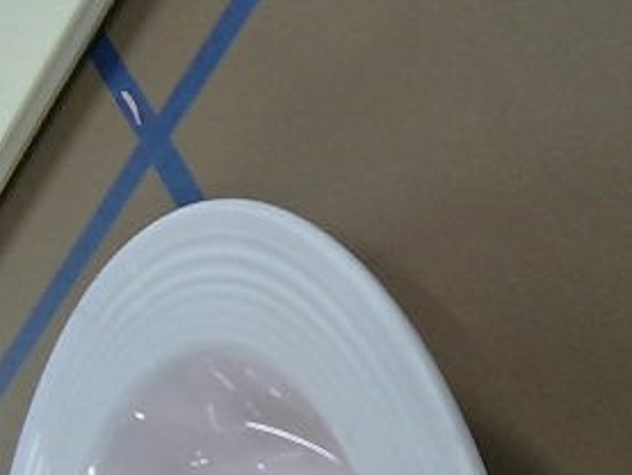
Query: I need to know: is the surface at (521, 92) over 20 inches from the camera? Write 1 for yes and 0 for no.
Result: 0
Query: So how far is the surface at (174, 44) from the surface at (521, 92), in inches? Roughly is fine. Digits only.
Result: 5
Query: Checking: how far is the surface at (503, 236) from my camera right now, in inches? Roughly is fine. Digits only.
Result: 9
